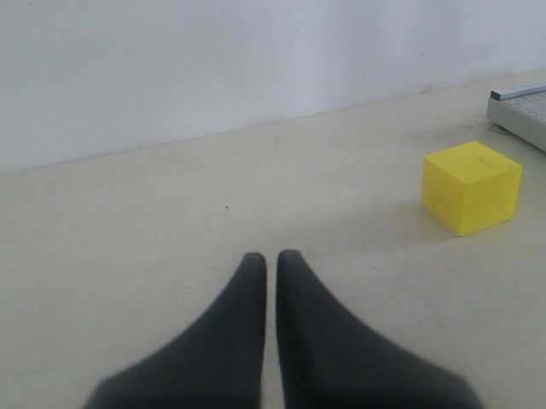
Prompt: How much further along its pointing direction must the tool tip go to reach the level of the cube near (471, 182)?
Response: 24.8 cm

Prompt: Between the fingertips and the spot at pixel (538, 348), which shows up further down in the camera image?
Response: the spot at pixel (538, 348)

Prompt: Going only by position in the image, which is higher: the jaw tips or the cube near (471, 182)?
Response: the cube near (471, 182)

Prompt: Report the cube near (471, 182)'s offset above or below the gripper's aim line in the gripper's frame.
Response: 5.6 cm down

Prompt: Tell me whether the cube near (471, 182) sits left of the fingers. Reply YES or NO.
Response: NO

